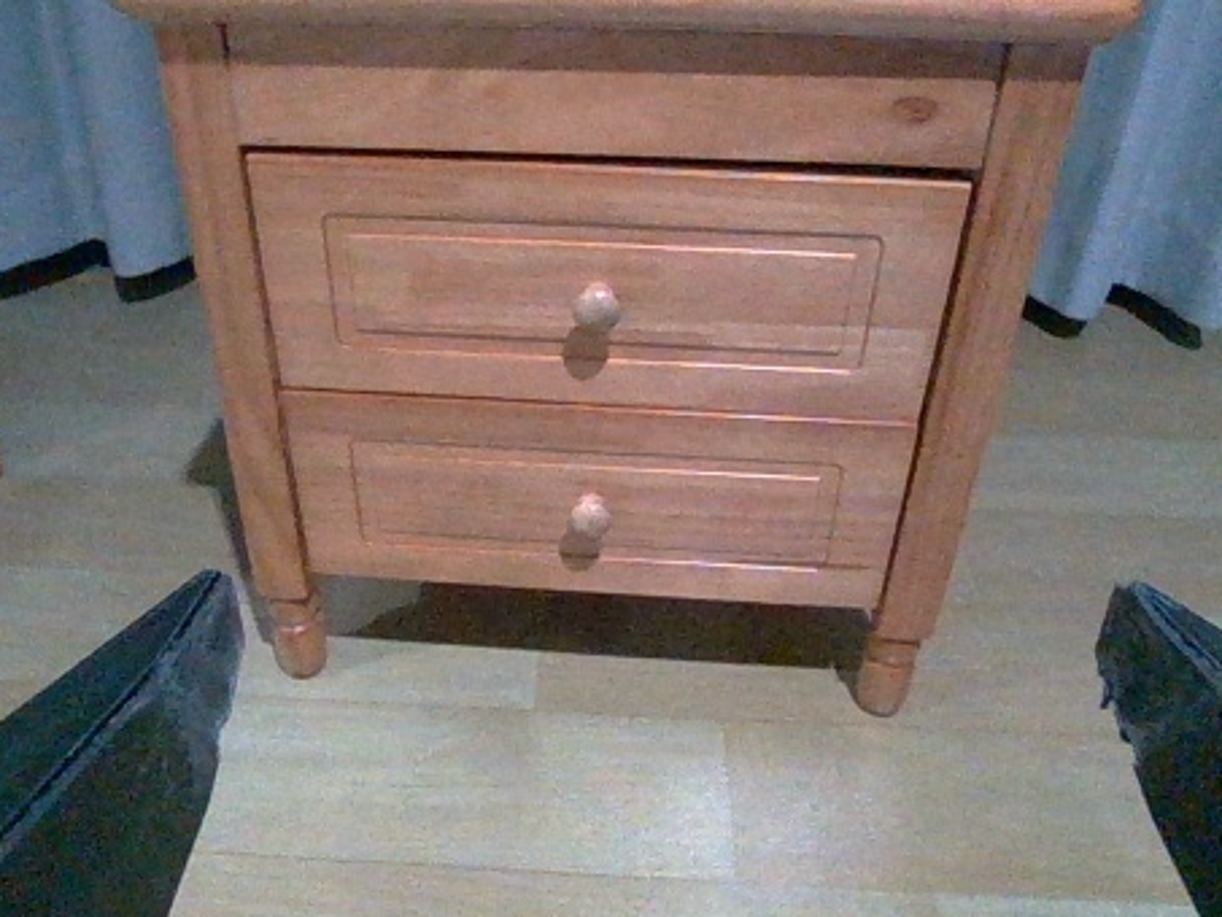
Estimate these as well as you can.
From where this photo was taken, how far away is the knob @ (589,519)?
61.7 centimeters
